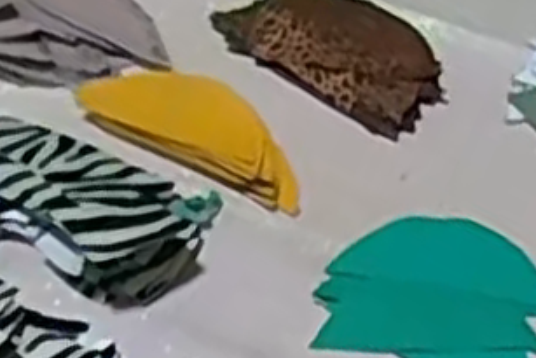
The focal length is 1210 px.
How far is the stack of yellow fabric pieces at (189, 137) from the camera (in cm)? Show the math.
Endpoints: (77, 87), (299, 193)
True size ~ 13.9 cm
Size in pixels = sqrt((299 - 77)**2 + (193 - 87)**2) = 246 px
Depth = focal length * true size / size in pixels = 1210 * 13.9 / 246 = 68.4 cm
